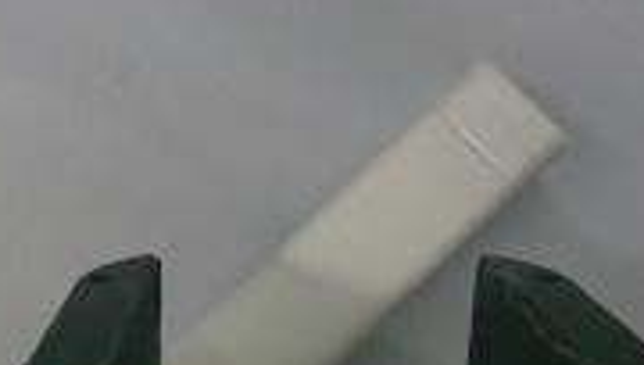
Q: farther from camera: the white tube near column 352, row 288 than the surface at column 230, row 23?
A: No
Q: Camera distance of the surface at column 127, row 5, in m?
A: 0.150 m
Q: Is the surface at column 474, row 184 less than 0.05 m away from where the picture was taken?
A: No
Q: Determine whether the surface at column 334, row 223 or the surface at column 545, row 288 is closer to the camera.
A: The surface at column 545, row 288
